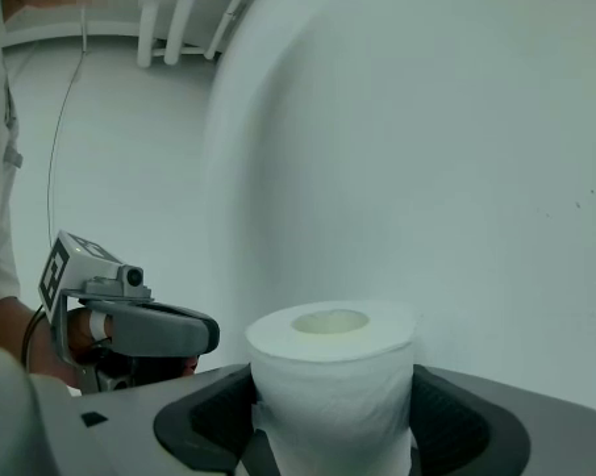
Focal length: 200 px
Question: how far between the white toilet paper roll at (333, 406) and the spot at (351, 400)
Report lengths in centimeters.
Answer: 0.7 cm

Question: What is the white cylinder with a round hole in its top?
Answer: A toilet paper roll

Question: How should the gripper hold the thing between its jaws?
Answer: Squeeze it gently so that the soft paper isn't crushed.

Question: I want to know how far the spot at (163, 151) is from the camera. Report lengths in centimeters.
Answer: 99.7 cm

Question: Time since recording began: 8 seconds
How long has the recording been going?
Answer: It has been going for 8 seconds.

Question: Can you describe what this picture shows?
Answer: A gripper with dark fingers holds a white paper roll in front of a pale wall, while another gripper device with a small camera and a black-and-white marker is held at the left.

